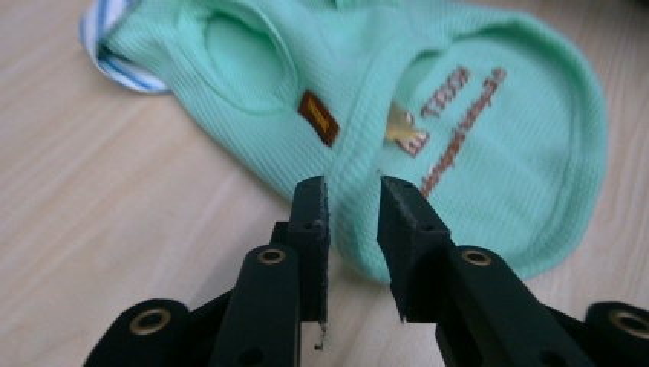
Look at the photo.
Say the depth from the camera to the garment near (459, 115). 6.4 in
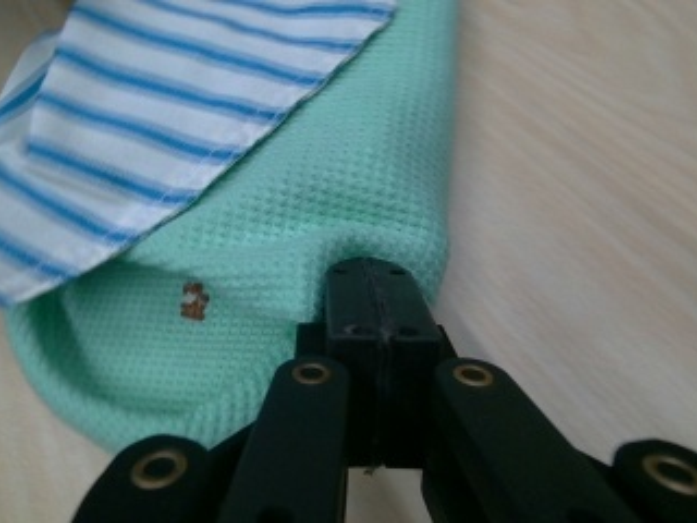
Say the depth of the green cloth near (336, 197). 3.6 in
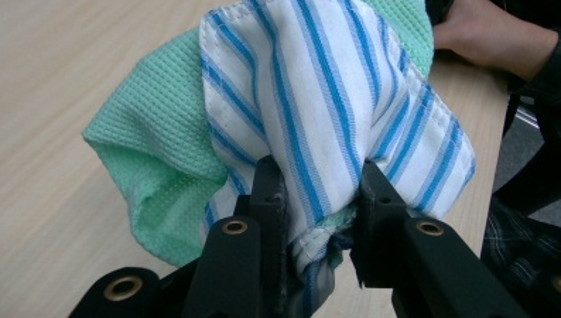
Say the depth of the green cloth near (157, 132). 4.3 in
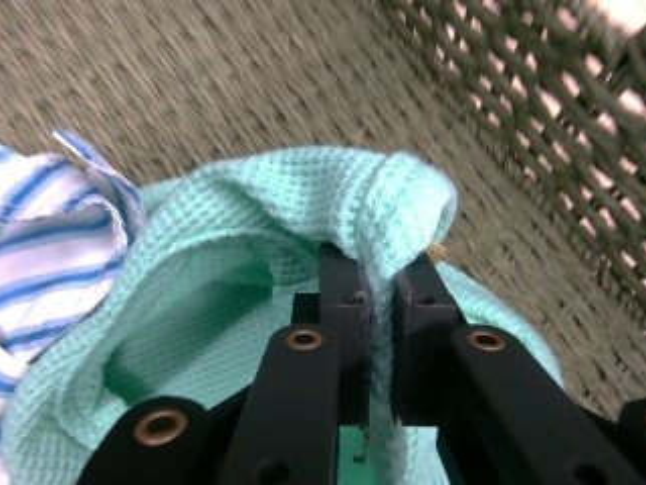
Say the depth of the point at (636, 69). 4.2 in
